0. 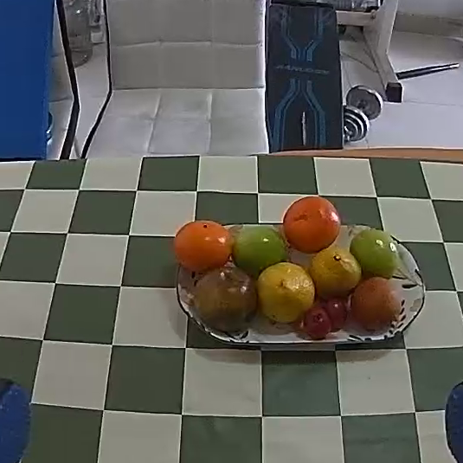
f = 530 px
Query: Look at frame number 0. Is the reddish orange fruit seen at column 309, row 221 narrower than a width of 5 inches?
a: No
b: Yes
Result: b
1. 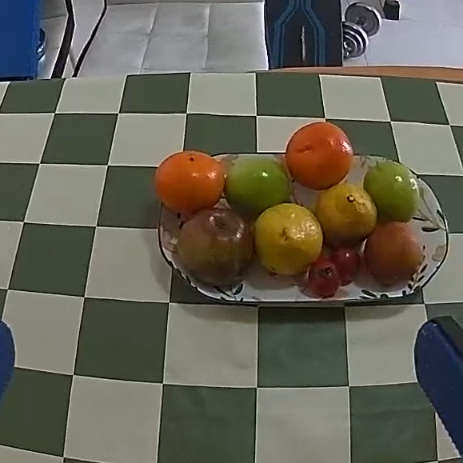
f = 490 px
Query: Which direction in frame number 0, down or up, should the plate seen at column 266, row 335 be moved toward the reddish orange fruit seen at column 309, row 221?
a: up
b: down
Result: a
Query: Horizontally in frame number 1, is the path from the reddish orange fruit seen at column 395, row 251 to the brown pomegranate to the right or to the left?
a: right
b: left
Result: b
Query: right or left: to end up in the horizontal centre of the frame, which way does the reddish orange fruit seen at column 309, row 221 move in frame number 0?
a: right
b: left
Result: b
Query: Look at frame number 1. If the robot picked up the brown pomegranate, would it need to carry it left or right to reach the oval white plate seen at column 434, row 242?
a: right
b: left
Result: a
